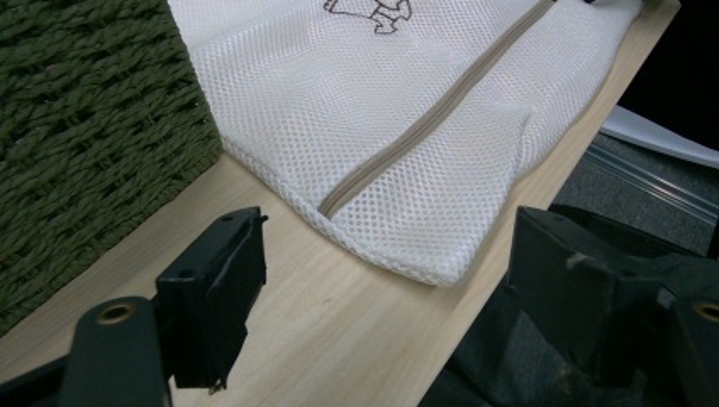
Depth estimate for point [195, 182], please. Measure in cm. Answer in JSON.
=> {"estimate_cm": 21.5}
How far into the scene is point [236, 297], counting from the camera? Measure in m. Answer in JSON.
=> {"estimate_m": 0.081}
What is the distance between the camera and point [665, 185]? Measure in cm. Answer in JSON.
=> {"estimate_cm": 107.5}
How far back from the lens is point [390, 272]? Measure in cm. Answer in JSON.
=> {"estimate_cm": 18.9}
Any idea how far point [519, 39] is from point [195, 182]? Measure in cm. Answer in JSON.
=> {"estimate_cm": 28.6}
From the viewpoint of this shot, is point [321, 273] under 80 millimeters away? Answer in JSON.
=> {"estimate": false}
